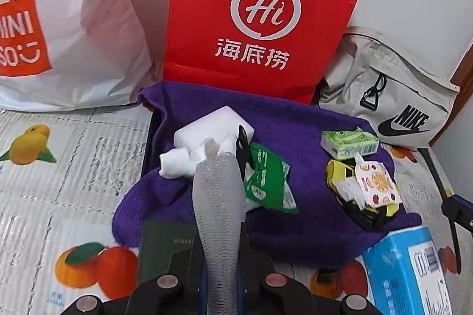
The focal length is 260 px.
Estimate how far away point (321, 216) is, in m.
0.28
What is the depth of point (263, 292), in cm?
7.2
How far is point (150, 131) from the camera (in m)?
0.27
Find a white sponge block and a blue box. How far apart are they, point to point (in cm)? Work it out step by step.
White sponge block: at (222, 123), depth ~ 28.9 cm
Blue box: at (410, 293), depth ~ 18.4 cm
Gap across the image ~ 25.6 cm
Depth gap = 28.9 - 18.4 = 10.5 cm
Total distance = sqrt(gap across the image**2 + depth gap**2) = sqrt(25.6**2 + 10.5**2) = 27.7 cm
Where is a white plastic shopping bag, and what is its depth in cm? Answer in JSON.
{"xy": [59, 39], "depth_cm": 19.6}
